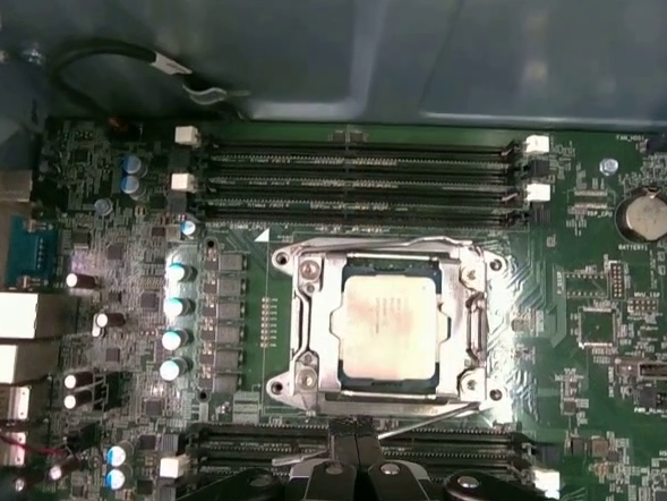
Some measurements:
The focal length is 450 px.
Estimate how far the silvery socket bracket at <305, 362> lies from the spot at pixel <283, 324> in the physical scene.
Answer:
0.7 inches
So how far away from us is the spot at pixel <421, 102> in this picture?
Answer:
7.4 inches
For the log: distance between the motherboard at <599, 327> and the cpu at <390, 324>?
Answer:
3.7 inches
If I'm looking through this camera, how far away is the spot at pixel <109, 499>?
Answer:
7.3 inches
Tell me if the silvery socket bracket at <305, 362> is nearer to the camera than 4 inches. Return a boolean.
Answer:
false
